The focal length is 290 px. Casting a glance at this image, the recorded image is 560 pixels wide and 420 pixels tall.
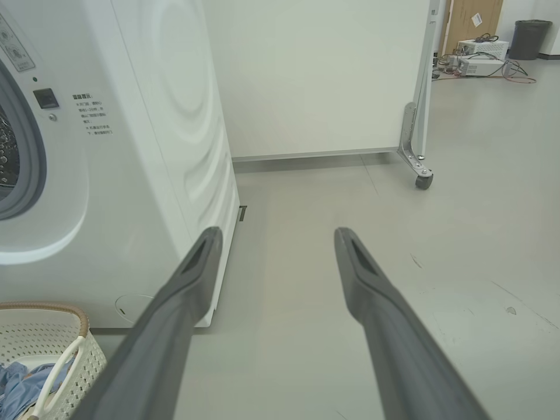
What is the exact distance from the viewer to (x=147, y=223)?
399 mm

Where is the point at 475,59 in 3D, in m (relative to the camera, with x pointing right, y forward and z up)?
(1.371, 2.104, 1.062)

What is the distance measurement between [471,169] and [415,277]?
1.986 feet

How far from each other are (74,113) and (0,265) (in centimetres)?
34.2

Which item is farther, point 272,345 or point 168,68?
point 272,345

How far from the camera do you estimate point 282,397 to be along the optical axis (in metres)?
0.452

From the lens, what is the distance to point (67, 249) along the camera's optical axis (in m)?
0.426

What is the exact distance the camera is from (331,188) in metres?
1.010

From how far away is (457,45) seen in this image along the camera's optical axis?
8.368 feet

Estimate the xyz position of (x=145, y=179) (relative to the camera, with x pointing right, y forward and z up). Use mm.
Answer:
(-174, 362, 40)

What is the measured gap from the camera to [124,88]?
323mm

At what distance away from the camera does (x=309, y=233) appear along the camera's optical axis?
81.1cm

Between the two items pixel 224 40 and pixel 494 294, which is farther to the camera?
pixel 224 40

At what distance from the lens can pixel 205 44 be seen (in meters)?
0.677

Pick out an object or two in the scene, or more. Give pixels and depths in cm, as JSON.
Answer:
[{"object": "caster", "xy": [423, 181], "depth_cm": 93.8}, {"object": "white partition", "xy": [314, 76], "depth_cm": 91.4}]

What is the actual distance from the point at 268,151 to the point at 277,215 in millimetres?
271

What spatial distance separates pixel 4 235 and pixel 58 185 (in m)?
0.167

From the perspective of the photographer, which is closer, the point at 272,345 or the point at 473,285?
the point at 272,345
